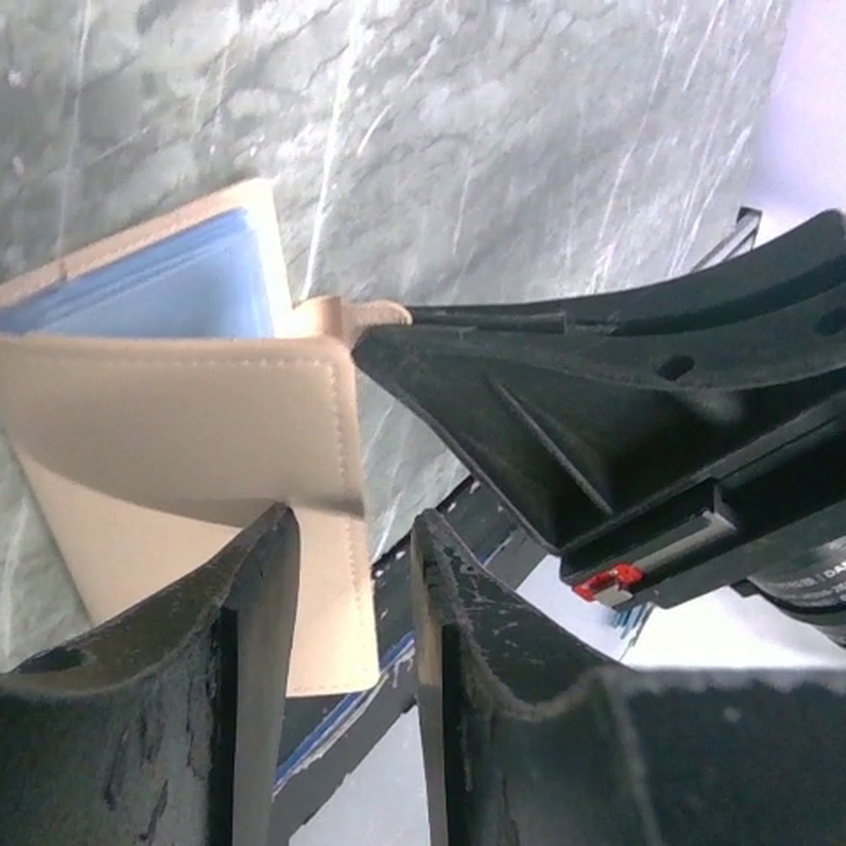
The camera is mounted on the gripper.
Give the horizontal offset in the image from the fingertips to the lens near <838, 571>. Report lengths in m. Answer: Maybe 0.12 m to the right.
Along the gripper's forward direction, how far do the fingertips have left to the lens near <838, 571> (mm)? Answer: The lens near <838, 571> is 10 mm ahead.
